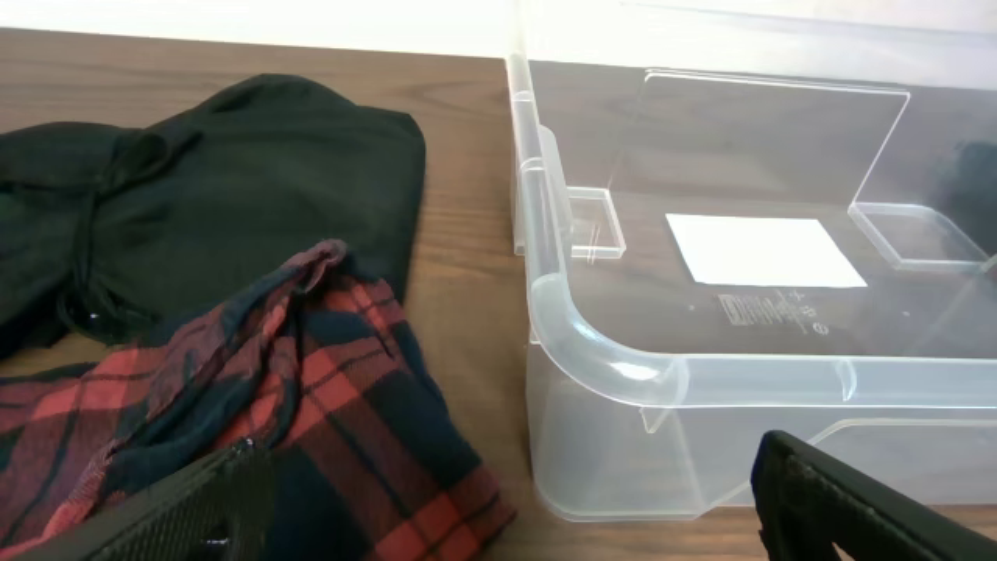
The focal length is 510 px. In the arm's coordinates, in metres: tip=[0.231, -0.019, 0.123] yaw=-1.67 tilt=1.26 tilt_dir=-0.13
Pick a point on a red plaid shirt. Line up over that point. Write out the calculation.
Red plaid shirt: at (312, 421)
Where the gripper would land: below the image
Offset right in the image ≈ -0.060 m
Offset up in the image ≈ 0.051 m
Image right, in the arm's axes = (cos(yaw), sin(yaw)) = (cos(-1.67), sin(-1.67)) = (-0.099, -0.995)
Image up, in the arm's axes = (-sin(yaw), cos(yaw)) = (0.995, -0.099)
Move = offset right × image right + offset up × image up = -0.060 × (-0.099, -0.995) + 0.051 × (0.995, -0.099) = (0.057, 0.055) m
Target = tip + move = (0.231, -0.019) + (0.057, 0.055) = (0.288, 0.036) m
Length of the move = √(0.057² + 0.055²) = 0.079 m
Already lined up (within 0.02 m)? 0.079 ≥ 0.02, so no
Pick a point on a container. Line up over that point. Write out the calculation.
Container: at (625, 366)
Where the gripper would land: below the image
Offset right in the image ≈ 0.031 m
Offset up in the image ≈ 0.028 m
Image right, in the arm's axes = (cos(yaw), sin(yaw)) = (cos(-1.67), sin(-1.67)) = (-0.099, -0.995)
Image up, in the arm's axes = (-sin(yaw), cos(yaw)) = (0.995, -0.099)
Move = offset right × image right + offset up × image up = 0.031 × (-0.099, -0.995) + 0.028 × (0.995, -0.099) = (0.025, -0.034) m
Target = tip + move = (0.231, -0.019) + (0.025, -0.034) = (0.256, -0.053) m
Length of the move = √(0.025² + (-0.034)²) = 0.042 m
Already lined up (within 0.02 m)? 0.042 ≥ 0.02, so no
